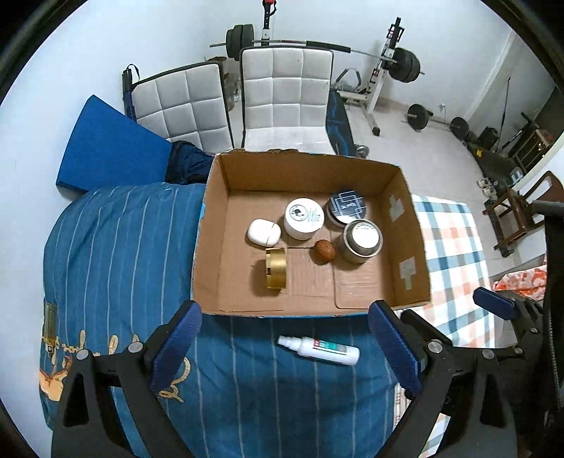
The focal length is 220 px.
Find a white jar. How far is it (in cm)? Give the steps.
Position in the image: (304, 219)
Edge pixels: (287, 233), (317, 203)
Span in pixels = sqrt((317 - 287)^2 + (233 - 203)^2) = 42 px
Actual span: about 7.4 cm
Depth = focal length * actual span / span in pixels = 220 * 7.4 / 42 = 38.8 cm
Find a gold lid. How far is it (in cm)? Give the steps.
Position in the image: (277, 268)
Edge pixels: (276, 248), (276, 289)
Span in pixels = 289 - 248 = 41 px
Actual span: about 6.2 cm
Depth = focal length * actual span / span in pixels = 220 * 6.2 / 41 = 33.3 cm
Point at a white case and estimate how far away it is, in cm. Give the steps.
Position in the image: (264, 231)
Edge pixels: (249, 227), (279, 238)
Span in pixels = sqrt((279 - 249)^2 + (238 - 227)^2) = 32 px
Actual span: about 5.5 cm
Depth = focal length * actual span / span in pixels = 220 * 5.5 / 32 = 37.8 cm
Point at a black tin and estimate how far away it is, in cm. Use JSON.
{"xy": [347, 208], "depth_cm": 37.7}
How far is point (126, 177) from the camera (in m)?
0.520
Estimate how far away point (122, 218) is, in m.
0.353
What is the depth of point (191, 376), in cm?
27.7
